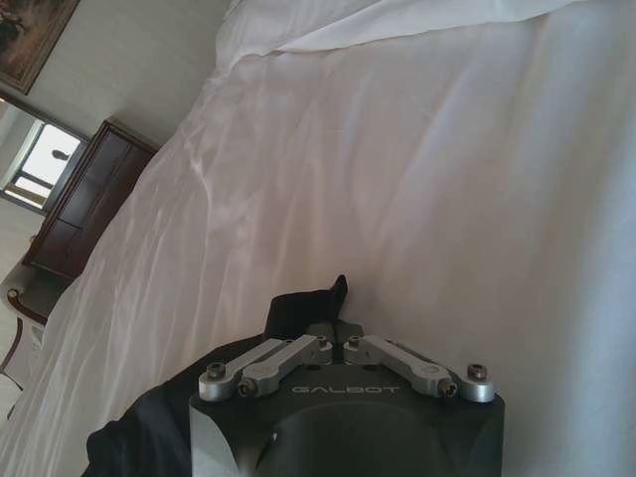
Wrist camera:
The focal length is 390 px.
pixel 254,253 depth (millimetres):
322
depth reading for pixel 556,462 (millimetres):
106
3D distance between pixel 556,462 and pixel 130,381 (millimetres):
426
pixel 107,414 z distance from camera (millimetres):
426
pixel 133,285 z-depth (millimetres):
597
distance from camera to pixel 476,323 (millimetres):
142
